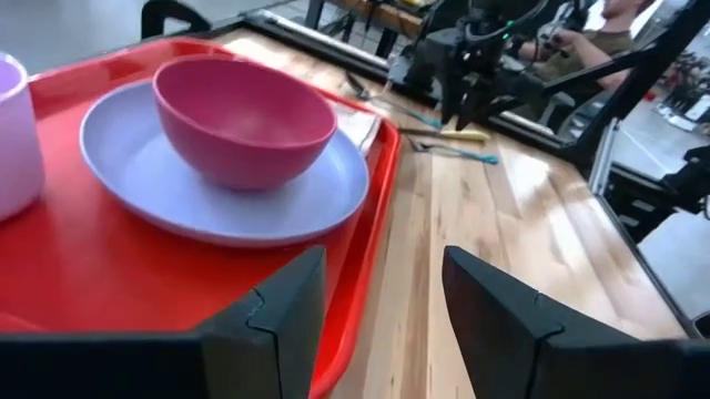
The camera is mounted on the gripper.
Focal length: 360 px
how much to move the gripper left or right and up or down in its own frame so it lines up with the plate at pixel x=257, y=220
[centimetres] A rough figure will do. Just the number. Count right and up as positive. (-10, -6)
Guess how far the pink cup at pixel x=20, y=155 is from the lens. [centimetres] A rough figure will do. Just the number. 22
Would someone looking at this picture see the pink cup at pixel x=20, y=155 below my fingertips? Nope.
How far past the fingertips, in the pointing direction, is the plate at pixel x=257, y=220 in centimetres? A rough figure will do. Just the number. 19
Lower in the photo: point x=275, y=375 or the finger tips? Point x=275, y=375.
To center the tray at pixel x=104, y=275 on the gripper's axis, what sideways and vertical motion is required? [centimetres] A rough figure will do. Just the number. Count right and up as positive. (-17, -7)
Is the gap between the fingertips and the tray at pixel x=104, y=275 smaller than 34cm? Yep.
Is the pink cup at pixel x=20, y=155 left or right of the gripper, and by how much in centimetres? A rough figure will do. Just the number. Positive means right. -22
